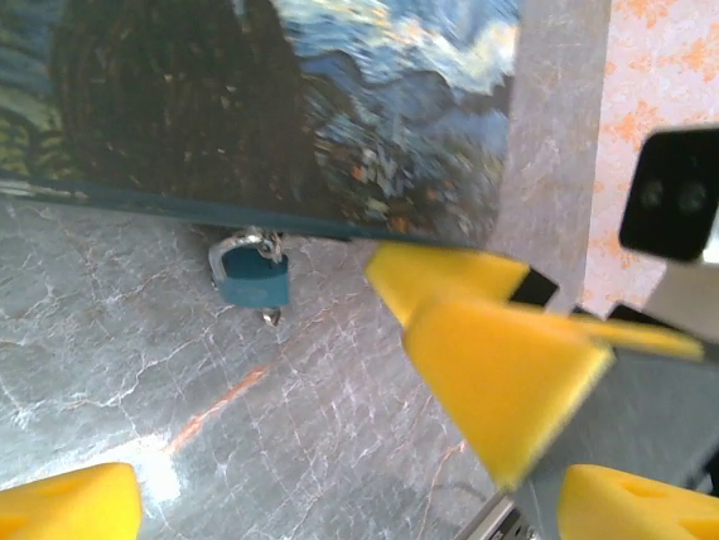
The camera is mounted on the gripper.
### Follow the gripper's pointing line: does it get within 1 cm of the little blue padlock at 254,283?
No

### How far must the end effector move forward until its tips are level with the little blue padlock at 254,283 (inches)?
Around 3.3 in

